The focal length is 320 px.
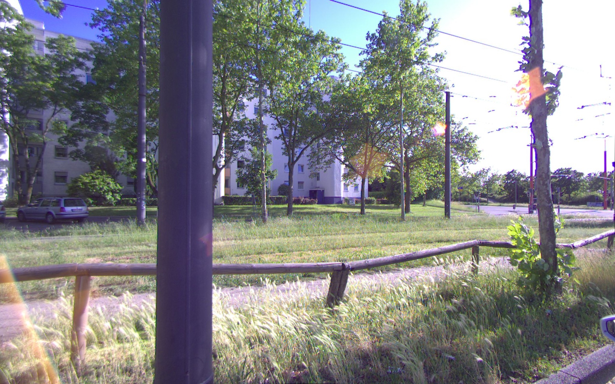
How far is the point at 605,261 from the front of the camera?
6068 mm

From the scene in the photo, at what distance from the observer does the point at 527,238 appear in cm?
518

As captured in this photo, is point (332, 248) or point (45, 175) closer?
point (332, 248)

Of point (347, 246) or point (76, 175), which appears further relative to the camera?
point (76, 175)

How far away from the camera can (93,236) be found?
31.1 feet

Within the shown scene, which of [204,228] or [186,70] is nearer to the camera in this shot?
[186,70]

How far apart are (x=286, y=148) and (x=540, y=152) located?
21716 mm

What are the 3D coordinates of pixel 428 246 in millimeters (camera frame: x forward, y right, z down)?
(8607, 3231, 1381)

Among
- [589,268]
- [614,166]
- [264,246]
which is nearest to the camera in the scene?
[589,268]

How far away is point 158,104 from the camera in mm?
1800

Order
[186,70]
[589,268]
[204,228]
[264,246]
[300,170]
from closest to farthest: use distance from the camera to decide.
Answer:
1. [186,70]
2. [589,268]
3. [264,246]
4. [204,228]
5. [300,170]

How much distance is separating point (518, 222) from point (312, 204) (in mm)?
35551

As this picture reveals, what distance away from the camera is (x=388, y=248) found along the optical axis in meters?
8.33

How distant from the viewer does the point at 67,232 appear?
11.2 m

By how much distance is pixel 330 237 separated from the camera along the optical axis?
9.58m

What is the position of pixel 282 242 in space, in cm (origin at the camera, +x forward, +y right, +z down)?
(902, -78, 133)

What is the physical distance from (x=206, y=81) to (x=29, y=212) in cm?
2226

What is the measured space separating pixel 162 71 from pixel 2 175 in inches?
1542

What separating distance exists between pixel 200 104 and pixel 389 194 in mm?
48146

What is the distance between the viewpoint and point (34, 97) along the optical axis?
24.6 meters

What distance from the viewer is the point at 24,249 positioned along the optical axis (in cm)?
771

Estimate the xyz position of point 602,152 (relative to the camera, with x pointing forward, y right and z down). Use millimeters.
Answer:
(56584, 52479, -7258)

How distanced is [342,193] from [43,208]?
46.0 meters
